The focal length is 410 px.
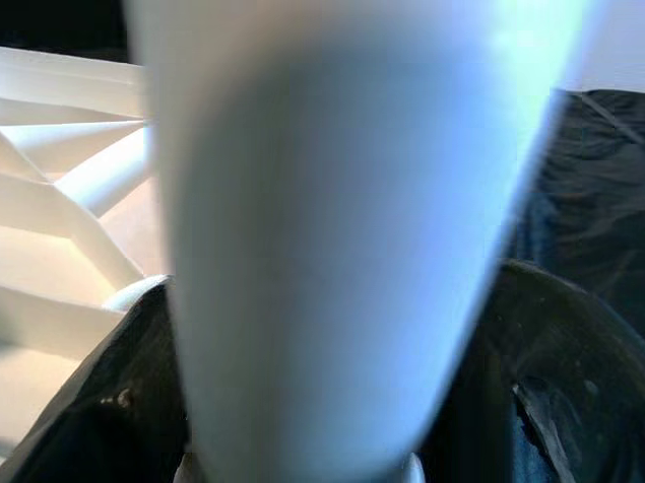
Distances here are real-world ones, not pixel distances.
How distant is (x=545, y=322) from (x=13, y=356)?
0.150 metres

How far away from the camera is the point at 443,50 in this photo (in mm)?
64

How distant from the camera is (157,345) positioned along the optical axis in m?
0.063

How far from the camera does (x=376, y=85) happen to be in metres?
0.051

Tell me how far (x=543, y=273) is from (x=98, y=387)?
0.071 metres

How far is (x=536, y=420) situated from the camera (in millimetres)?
57

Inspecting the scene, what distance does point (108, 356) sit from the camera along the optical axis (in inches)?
2.43

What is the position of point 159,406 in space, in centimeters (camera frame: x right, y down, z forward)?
(-2.4, 2.4, 6.1)

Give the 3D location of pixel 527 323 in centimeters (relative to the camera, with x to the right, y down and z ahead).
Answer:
(3.1, 1.2, 6.1)

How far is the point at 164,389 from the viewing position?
2.40 inches

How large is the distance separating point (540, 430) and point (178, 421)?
0.172 feet

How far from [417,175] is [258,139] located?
23 millimetres

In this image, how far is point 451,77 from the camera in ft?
0.218

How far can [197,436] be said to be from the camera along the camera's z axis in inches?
2.56

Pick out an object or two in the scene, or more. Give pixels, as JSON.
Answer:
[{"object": "leg", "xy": [342, 231]}]
